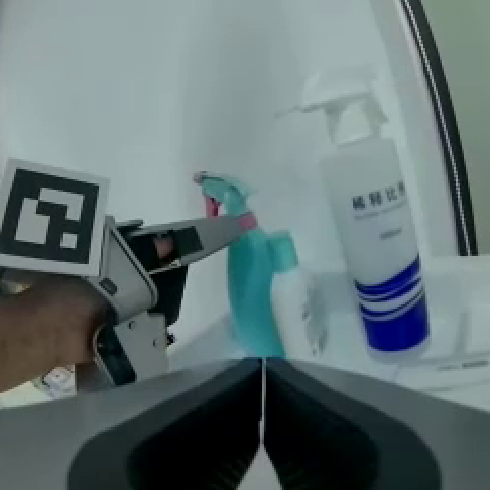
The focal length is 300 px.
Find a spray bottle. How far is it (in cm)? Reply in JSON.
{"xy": [361, 176], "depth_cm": 21.1}
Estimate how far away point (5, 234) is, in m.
0.136
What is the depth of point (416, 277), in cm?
21.9
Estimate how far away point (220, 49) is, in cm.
39.0
